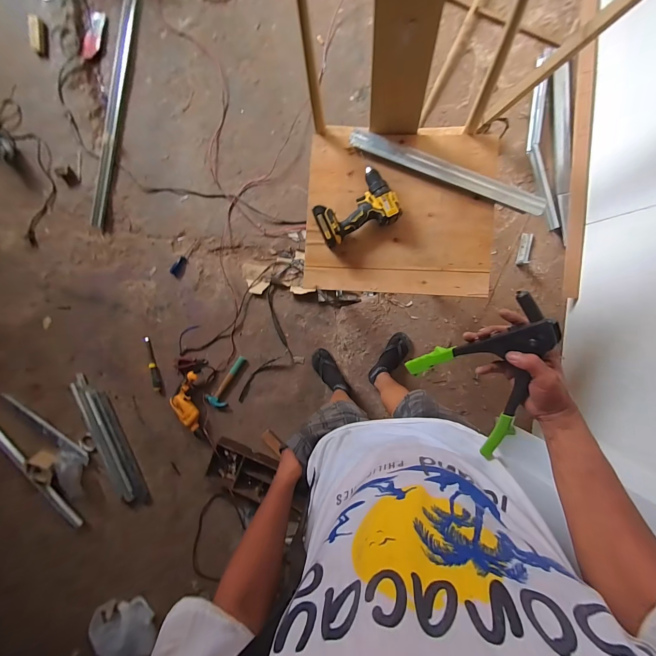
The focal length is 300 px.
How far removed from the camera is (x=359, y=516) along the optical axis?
0.320 metres

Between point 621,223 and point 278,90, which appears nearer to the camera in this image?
point 621,223

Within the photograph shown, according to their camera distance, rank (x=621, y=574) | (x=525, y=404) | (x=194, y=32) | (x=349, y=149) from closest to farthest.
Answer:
(x=621, y=574) → (x=525, y=404) → (x=349, y=149) → (x=194, y=32)

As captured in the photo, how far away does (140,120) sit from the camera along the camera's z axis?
1.368m

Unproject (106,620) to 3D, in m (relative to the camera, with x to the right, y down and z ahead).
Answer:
(-1.335, 1.767, 1.837)

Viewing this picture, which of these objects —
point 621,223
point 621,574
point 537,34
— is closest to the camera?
point 621,574

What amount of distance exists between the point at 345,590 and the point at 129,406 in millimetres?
1661

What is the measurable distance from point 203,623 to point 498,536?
29.0 centimetres

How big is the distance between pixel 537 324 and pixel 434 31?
663 millimetres

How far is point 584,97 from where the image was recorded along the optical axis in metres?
1.125

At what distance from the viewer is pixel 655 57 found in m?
0.880

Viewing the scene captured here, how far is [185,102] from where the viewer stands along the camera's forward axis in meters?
1.341

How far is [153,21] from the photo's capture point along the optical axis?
1.364 metres

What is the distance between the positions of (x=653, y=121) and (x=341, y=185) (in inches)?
36.95

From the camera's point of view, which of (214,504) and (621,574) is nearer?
(621,574)

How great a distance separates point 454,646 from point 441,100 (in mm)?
1564

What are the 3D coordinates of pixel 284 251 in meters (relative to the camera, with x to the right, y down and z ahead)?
(-0.193, -0.340, 1.358)

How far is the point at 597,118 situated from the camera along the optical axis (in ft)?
3.639

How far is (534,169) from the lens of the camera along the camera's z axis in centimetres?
120.0

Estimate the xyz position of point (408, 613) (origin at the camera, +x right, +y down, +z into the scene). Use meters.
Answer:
(0.056, 0.198, 0.211)

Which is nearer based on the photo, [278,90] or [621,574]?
[621,574]

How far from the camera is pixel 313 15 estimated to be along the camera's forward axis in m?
1.271

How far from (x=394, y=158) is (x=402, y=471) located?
0.822 m
